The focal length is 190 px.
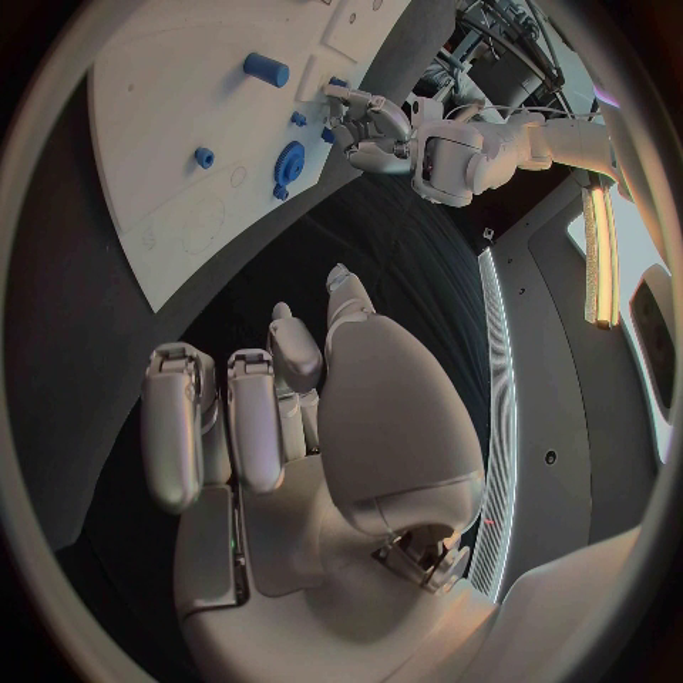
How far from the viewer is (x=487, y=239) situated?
250.8cm

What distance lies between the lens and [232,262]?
304 millimetres

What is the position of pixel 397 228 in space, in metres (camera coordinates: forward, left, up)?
(1.249, -0.442, 0.652)

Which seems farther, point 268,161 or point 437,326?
point 437,326

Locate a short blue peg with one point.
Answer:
[266, 70]

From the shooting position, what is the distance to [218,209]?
0.18m

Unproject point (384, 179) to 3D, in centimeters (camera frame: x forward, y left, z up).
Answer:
(149.9, -44.9, 119.2)

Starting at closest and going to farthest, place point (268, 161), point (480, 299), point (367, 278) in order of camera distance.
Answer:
point (268, 161) < point (367, 278) < point (480, 299)

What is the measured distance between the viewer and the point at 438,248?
159.3 centimetres

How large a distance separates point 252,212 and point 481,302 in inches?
98.20

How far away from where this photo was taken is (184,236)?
6.06 inches

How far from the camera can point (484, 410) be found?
1.18 m

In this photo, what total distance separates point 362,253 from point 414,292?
401 millimetres

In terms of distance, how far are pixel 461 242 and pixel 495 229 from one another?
850 millimetres

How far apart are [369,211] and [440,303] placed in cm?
70.0

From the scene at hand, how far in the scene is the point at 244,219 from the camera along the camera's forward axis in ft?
0.79

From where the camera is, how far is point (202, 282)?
0.25m

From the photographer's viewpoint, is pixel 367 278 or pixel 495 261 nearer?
pixel 367 278
